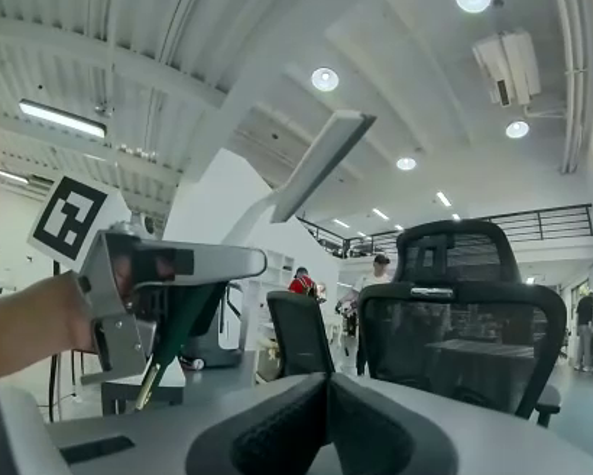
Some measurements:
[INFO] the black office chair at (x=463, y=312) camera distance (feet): 1.2
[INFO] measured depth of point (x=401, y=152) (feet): 18.7
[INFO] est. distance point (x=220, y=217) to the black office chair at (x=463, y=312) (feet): 11.6
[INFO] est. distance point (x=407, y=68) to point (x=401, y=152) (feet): 8.1
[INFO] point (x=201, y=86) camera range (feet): 5.5
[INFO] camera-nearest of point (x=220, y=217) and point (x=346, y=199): point (x=220, y=217)
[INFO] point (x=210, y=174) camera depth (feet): 11.2
